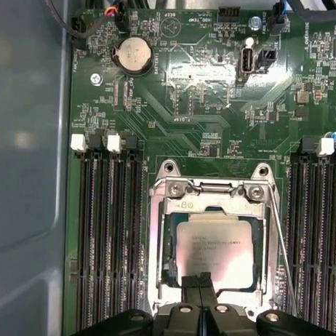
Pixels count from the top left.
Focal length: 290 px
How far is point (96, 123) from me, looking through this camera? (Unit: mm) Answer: approximately 178 mm
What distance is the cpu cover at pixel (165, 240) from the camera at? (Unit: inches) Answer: approximately 6.7 in
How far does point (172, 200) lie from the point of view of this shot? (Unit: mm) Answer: approximately 165 mm
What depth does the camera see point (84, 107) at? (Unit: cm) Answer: approximately 17.9 cm
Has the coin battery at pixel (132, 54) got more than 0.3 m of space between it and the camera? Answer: no
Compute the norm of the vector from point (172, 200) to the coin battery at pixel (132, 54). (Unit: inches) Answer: approximately 3.5 in
